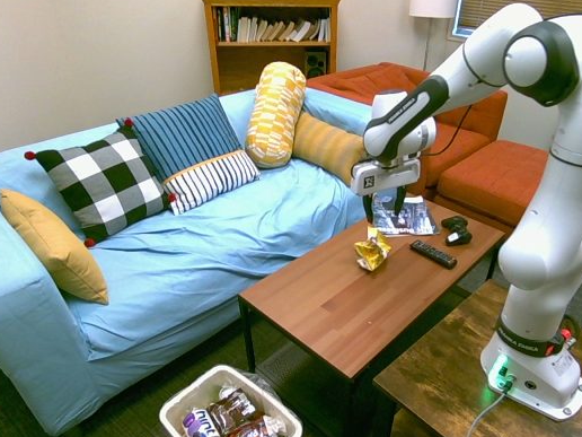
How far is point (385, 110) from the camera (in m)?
1.04
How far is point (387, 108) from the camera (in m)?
1.03
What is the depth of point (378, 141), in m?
0.95
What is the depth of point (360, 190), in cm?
113.1
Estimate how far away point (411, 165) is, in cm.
117.6
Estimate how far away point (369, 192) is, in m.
1.15
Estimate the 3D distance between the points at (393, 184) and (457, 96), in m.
0.38
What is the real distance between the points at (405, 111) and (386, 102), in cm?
16.0
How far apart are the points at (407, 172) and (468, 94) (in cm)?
37.6
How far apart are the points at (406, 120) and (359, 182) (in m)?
0.26
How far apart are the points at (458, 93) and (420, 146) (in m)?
0.20
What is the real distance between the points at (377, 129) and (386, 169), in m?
0.19
